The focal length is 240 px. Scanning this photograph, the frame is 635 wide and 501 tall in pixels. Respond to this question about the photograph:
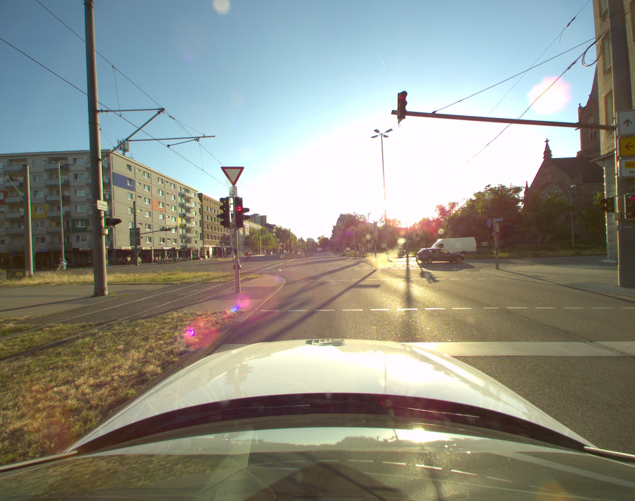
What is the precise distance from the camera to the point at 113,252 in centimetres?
4335

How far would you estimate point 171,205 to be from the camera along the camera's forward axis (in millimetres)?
59900

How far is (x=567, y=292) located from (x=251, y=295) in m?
10.5

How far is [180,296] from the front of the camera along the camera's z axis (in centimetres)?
865

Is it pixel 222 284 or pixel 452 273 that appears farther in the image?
pixel 452 273

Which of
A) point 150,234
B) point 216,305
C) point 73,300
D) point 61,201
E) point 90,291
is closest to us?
point 216,305

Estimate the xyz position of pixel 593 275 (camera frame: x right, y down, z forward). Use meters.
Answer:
(12.15, 1.17, 10.65)

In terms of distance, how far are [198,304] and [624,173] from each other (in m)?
14.5

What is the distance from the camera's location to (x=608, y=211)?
28.2 ft

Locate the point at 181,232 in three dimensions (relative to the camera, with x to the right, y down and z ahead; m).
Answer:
(-37.72, -4.38, 63.90)

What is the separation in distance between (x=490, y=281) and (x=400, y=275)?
13.7 ft

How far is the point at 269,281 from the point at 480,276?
11225 millimetres

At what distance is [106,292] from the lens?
29.7ft

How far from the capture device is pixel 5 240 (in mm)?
43570

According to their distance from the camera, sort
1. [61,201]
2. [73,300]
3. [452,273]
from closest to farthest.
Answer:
[73,300] < [452,273] < [61,201]

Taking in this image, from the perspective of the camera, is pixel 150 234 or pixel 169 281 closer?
pixel 169 281

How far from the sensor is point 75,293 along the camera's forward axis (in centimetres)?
965

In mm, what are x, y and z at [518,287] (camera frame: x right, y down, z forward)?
(7417, 1441, 8984)

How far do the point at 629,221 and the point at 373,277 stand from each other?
2654 inches

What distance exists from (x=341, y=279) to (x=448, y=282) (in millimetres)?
4871

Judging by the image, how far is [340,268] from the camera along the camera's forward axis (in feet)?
63.7

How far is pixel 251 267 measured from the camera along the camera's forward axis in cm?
2306

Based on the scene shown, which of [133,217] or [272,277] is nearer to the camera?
[272,277]
